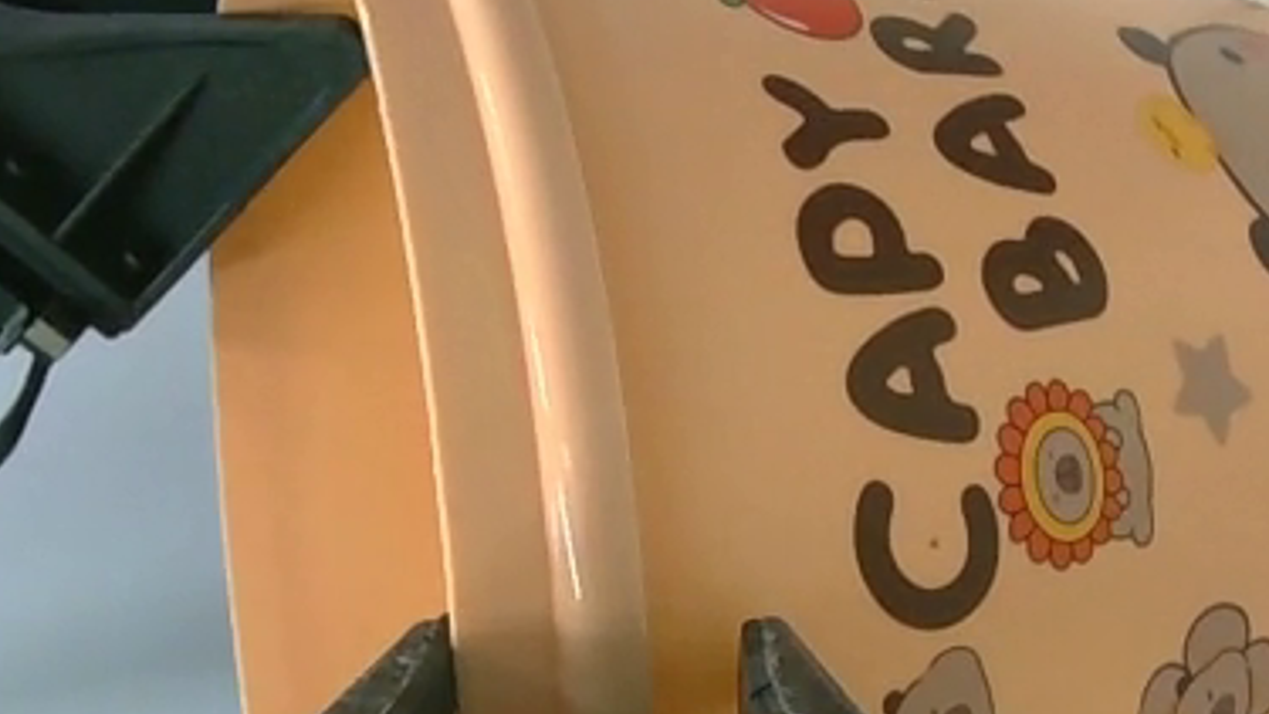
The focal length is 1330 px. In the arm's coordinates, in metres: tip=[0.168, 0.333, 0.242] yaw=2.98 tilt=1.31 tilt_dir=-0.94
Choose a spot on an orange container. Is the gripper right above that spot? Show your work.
Orange container: at (1162, 367)
Going straight down, the gripper lands at: (937, 608)
Offset right in the image ≈ -0.010 m (as if seen from straight overhead; perspective puts the point's pixel right of the landing spot)
Offset up in the image ≈ 0.028 m
Image right, in the arm's axes = (cos(yaw), sin(yaw)) = (cos(2.98), sin(2.98)) = (-0.987, 0.161)
Image up, in the arm's axes = (-sin(yaw), cos(yaw)) = (-0.161, -0.987)
Move = offset right * image right + offset up * image up = -0.010 * (-0.987, 0.161) + 0.028 * (-0.161, -0.987) = (0.005, -0.029) m
Target = tip + move = (0.168, 0.333) + (0.005, -0.029) = (0.173, 0.304) m
Distance to move = sqrt(0.005^2 + (-0.029)^2) = 0.029 m
Lined up (within 0.02 m)? 0.029 >= 0.02, so no
